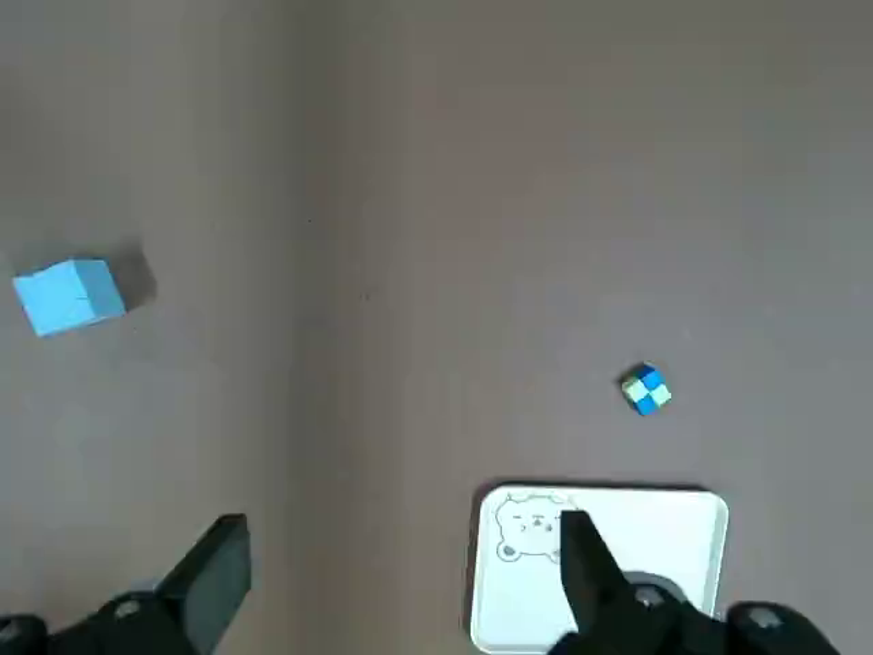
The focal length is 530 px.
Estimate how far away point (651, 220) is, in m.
0.588
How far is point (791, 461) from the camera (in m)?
0.644
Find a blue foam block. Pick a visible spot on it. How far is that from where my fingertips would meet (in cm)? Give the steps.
Where the fingertips would meet: at (409, 515), depth ≈ 15.6 cm
Blue foam block: at (70, 296), depth ≈ 51.0 cm
Forward = object depth − fingertip depth = 51.0 − 15.6 = 35.4 cm
Right of the fingertips ≈ -35.0 cm
Down from the fingertips ≈ -8.7 cm
Distance = √(forward² + right² + down²) = √(35.4² + (-35.0)² + (-8.7)²) = 50.5 cm
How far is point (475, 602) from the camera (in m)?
0.644
